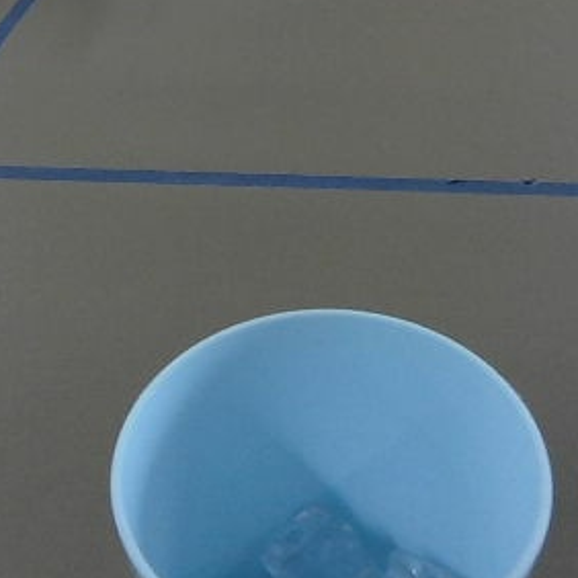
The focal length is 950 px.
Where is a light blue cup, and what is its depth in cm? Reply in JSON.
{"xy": [361, 410], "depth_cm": 21.3}
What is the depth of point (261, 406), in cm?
20.9
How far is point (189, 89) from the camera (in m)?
0.465
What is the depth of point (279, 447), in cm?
21.5
